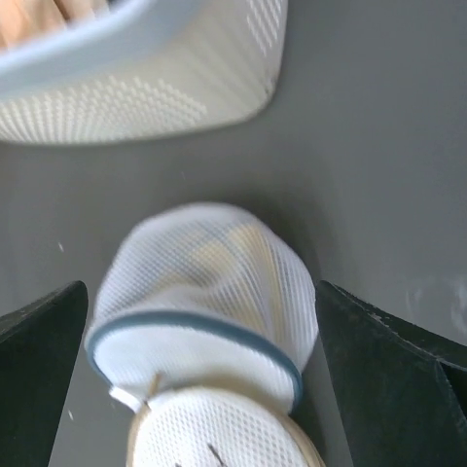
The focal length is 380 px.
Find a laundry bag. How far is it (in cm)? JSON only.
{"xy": [204, 302], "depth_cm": 25.4}
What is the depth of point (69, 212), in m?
0.415
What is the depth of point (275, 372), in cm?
24.9
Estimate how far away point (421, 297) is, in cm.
27.9
